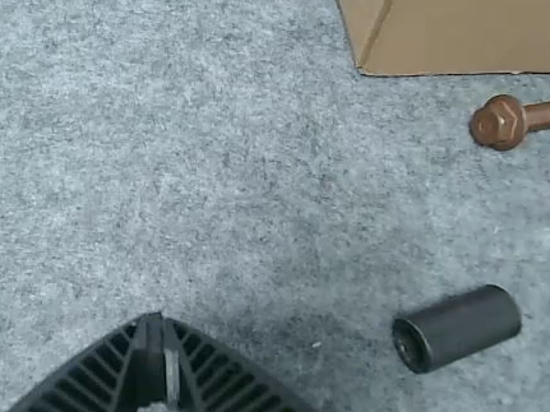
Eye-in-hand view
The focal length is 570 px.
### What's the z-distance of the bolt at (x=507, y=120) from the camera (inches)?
8 in.

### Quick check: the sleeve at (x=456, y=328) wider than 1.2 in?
No.

